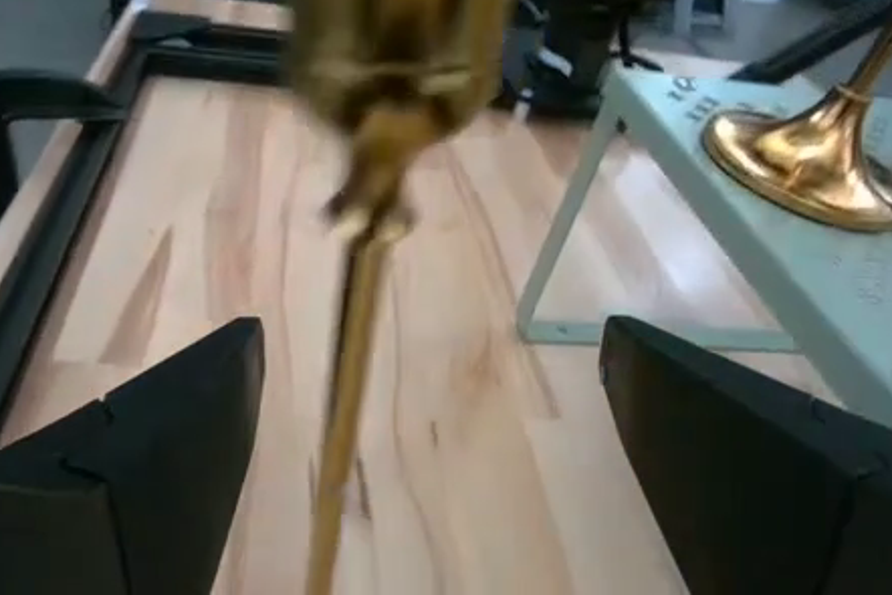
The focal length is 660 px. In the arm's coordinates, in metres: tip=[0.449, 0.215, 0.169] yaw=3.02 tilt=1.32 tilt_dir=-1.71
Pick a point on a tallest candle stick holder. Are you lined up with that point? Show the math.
Tallest candle stick holder: at (798, 158)
Going straight down, the gripper lands: below the picture
Error right in the picture ≈ 0.123 m
Error up in the picture ≈ 0.103 m
Picture right, in the arm's axes = (cos(yaw), sin(yaw)) = (cos(3.02), sin(3.02)) = (-0.993, 0.121)
Picture up, in the arm's axes = (-sin(yaw), cos(yaw)) = (-0.121, -0.993)
Move = error right × picture right + error up × picture up = 0.123 × (-0.993, 0.121) + 0.103 × (-0.121, -0.993) = (-0.135, -0.087) m
Target = tip + move = (0.449, 0.215) + (-0.135, -0.087) = (0.314, 0.128) m
Length of the move = √((-0.135)² + (-0.087)²) = 0.161 m
Lined up (within 0.02 m)? 0.161 ≥ 0.02, so no
